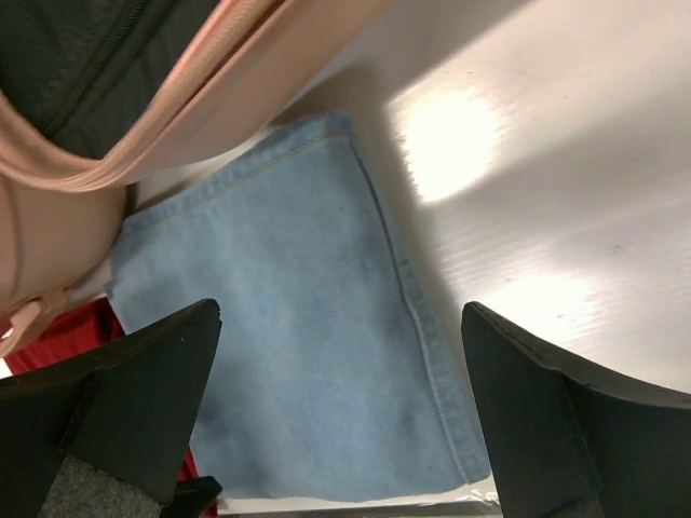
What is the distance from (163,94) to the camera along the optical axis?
0.393 ft

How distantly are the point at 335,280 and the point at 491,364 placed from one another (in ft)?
0.376

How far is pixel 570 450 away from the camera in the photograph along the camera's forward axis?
2.90 inches

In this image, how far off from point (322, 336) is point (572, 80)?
0.167 metres

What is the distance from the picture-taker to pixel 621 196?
172 mm

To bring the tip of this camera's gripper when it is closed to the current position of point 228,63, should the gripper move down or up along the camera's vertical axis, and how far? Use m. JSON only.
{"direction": "up", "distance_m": 0.070}

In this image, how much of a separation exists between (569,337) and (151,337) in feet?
0.587

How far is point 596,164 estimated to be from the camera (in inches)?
6.80

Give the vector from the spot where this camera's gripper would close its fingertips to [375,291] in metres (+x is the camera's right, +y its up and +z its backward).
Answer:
(0.016, 0.001, -0.063)

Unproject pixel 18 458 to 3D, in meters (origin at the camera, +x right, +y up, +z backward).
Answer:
(-0.050, -0.030, -0.062)

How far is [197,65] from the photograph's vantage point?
0.366 feet

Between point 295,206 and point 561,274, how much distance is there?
13.1cm

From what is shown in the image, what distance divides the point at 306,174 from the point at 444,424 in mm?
142

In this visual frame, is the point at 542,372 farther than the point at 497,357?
No

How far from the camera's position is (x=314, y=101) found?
0.730ft

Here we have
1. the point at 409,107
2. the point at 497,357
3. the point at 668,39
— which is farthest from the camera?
the point at 409,107

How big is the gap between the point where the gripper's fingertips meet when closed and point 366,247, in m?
0.065

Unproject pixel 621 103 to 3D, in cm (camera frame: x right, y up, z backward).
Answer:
(10.3, 5.9, -16.3)

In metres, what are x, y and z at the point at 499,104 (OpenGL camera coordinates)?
(0.062, 0.066, -0.182)

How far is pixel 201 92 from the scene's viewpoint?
0.118 metres

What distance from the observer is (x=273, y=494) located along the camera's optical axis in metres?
0.301

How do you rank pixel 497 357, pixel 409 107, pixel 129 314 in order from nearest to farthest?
pixel 497 357, pixel 409 107, pixel 129 314

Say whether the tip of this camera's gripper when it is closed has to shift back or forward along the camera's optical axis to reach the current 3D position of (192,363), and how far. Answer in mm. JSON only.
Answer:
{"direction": "back", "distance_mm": 24}

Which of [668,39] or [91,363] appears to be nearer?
[91,363]

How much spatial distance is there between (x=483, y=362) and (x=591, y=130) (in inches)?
4.36

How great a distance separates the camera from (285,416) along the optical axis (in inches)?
10.36

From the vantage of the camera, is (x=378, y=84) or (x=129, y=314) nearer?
(x=378, y=84)
